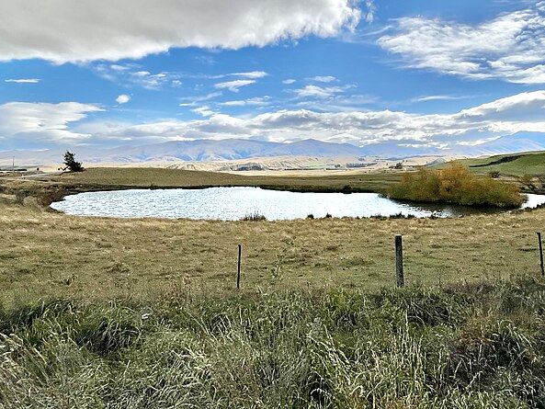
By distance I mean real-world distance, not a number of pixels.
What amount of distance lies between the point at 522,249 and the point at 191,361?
69.9 ft

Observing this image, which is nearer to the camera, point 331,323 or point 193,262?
point 331,323

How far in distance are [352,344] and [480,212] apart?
62.1 metres

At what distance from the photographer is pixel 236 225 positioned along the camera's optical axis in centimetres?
3743

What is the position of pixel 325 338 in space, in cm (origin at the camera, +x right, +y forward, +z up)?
(86, 720, -215)

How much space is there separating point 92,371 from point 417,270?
1437 centimetres

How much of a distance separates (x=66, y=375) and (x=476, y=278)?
41.2 ft

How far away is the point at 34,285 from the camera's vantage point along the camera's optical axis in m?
16.2

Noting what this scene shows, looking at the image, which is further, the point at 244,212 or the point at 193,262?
the point at 244,212

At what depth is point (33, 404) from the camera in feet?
17.6

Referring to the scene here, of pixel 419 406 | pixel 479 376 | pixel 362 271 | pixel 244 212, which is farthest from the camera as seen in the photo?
pixel 244 212

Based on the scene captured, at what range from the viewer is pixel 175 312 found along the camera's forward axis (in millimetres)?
8880

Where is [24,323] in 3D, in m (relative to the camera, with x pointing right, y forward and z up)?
(-4.46, 8.40, -2.16)

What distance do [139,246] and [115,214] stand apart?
33733mm

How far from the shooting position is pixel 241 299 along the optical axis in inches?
407

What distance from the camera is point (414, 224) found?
3832 centimetres

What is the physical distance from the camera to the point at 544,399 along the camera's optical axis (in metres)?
5.61

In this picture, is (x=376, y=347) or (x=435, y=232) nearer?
(x=376, y=347)

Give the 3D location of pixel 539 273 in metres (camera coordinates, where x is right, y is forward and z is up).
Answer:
(8.56, 14.00, -2.21)

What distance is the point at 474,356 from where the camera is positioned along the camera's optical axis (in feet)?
21.7

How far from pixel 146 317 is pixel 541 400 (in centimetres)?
654

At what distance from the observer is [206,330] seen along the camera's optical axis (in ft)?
23.6

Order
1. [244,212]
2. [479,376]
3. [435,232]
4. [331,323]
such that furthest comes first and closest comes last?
[244,212]
[435,232]
[331,323]
[479,376]
